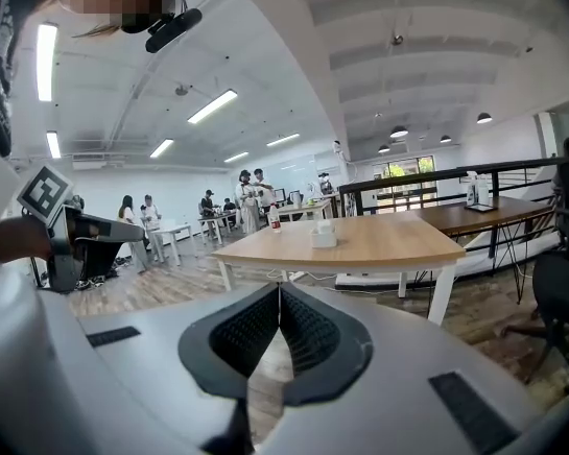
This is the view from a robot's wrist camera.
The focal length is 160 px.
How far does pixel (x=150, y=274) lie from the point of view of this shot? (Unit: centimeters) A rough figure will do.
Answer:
Around 242 centimeters
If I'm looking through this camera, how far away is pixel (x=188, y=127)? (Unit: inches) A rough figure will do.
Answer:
Around 143 inches
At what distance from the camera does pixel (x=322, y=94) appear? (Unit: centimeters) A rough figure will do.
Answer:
Around 147 centimeters
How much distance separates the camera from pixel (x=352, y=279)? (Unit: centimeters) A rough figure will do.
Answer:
Around 147 centimeters
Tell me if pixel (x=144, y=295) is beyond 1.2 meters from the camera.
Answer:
Yes
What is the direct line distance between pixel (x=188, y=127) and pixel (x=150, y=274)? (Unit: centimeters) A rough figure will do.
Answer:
Around 403 centimeters
